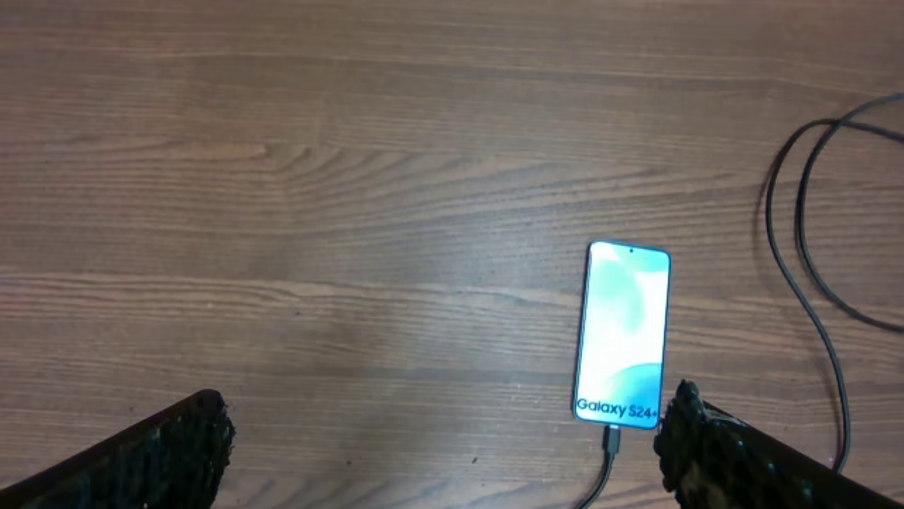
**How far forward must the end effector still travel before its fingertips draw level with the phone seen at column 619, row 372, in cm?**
about 24.1 centimeters

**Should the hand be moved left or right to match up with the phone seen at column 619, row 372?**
right

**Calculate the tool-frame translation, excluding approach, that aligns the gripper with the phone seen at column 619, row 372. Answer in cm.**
14.4 centimeters to the right, 19.3 centimeters down

